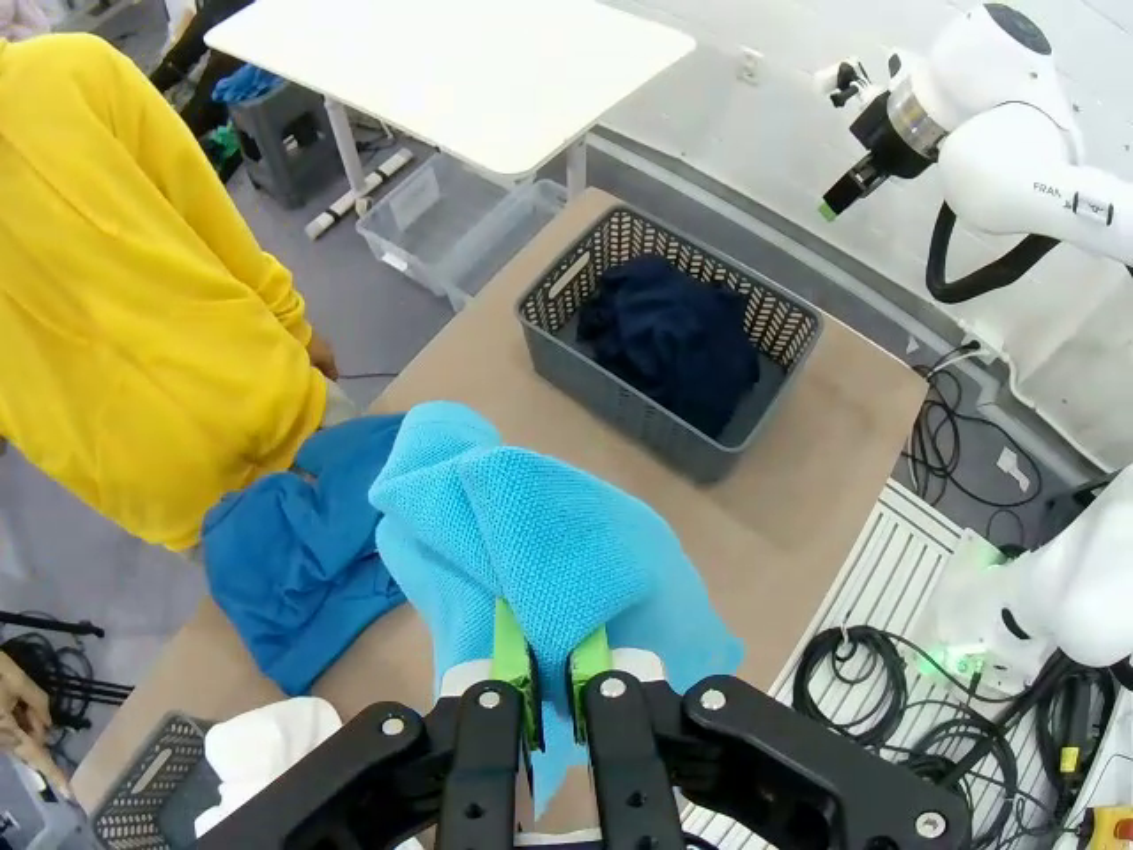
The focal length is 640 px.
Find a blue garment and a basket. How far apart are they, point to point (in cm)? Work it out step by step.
Blue garment: pixel (666, 332), depth ≈ 68.7 cm
Basket: pixel (781, 323), depth ≈ 74.4 cm
Offset in the image plane ≈ 15.5 cm
Depth offset = 74.4 - 68.7 = 5.7 cm
Distance = √(offset in the image plane² + depth offset²) = √(15.5² + 5.7²) = 16.5 cm
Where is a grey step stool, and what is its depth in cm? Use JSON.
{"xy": [285, 133], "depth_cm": 191.6}
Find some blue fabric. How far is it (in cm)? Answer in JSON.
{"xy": [296, 574], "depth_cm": 66.8}
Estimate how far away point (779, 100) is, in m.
1.642
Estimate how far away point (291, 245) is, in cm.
209.8
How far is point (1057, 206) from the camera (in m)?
0.348
